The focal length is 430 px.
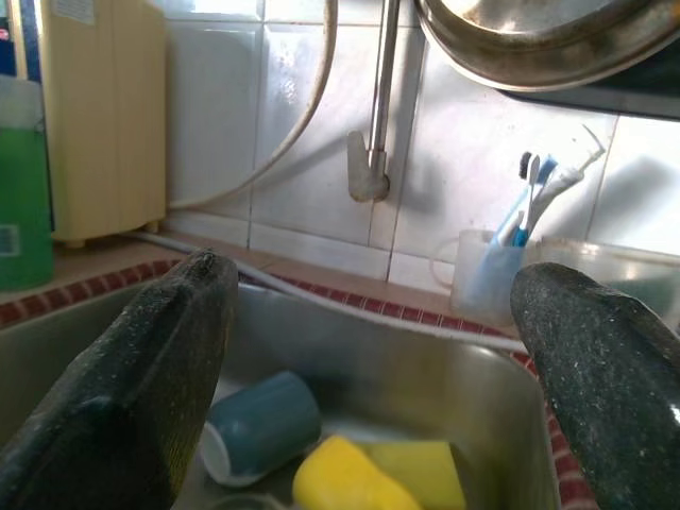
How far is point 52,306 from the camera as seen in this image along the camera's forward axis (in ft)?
1.160

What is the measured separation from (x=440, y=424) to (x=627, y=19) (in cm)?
36.5

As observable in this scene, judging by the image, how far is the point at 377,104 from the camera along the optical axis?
43.2cm

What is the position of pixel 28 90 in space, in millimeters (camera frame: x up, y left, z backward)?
(122, 241, -331)

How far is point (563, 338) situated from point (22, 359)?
38.9 cm

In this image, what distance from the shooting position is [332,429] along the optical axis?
0.434m

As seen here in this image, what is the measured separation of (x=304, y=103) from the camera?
491 millimetres

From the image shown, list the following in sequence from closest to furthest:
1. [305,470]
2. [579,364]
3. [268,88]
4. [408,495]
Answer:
[579,364] → [408,495] → [305,470] → [268,88]

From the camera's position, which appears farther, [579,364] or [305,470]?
[305,470]

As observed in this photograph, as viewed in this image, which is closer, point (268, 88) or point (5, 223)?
point (5, 223)

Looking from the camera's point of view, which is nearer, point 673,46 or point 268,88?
point 673,46

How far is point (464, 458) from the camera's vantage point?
1.270ft

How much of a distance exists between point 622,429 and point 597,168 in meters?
0.405

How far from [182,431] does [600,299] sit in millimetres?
75

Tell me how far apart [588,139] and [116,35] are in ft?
1.485

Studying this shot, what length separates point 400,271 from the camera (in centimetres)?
48.8

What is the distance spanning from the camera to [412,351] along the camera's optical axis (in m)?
0.401

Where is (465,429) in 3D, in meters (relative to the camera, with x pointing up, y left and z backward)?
(-0.166, -0.116, -0.389)

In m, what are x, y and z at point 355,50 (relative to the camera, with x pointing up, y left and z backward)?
(0.212, -0.018, -0.459)

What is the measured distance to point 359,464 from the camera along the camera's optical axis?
0.284 meters

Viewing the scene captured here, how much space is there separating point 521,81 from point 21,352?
465 mm

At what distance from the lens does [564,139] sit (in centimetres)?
40.6

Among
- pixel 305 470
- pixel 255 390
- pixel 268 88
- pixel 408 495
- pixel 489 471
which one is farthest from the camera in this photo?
pixel 268 88
